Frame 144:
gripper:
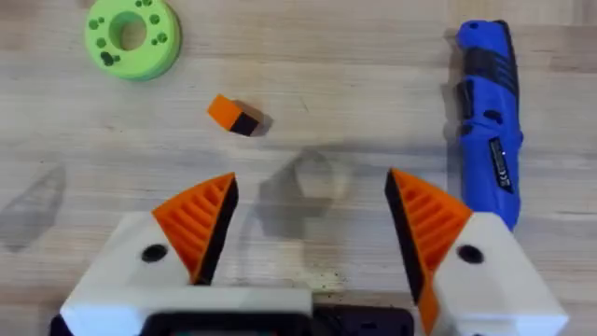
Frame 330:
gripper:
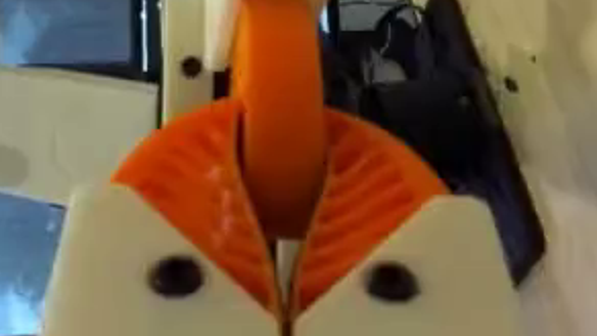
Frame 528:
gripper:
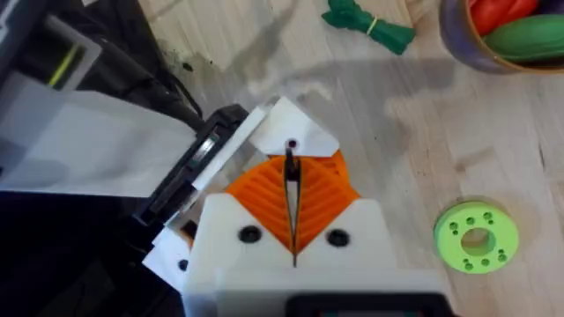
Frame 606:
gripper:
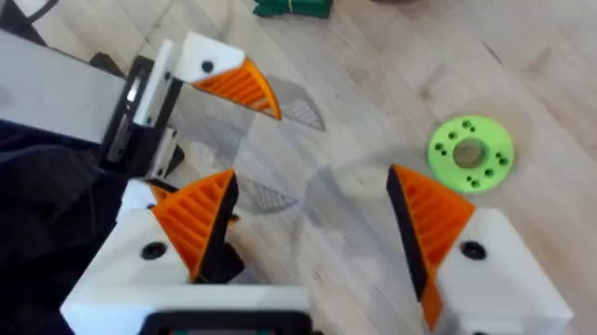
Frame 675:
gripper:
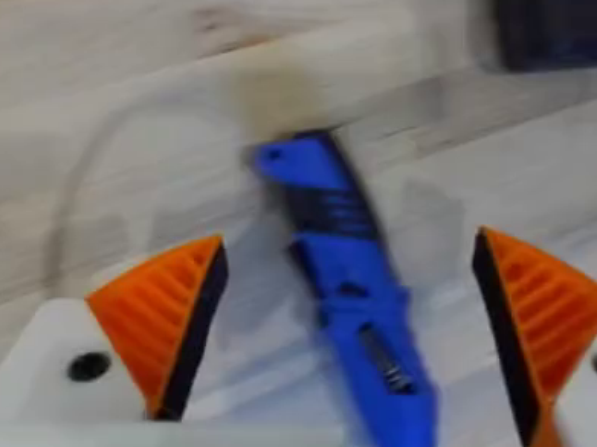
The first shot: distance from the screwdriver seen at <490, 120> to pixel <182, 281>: 29 cm
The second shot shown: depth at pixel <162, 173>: 17 cm
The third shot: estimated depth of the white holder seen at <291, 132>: 22 cm
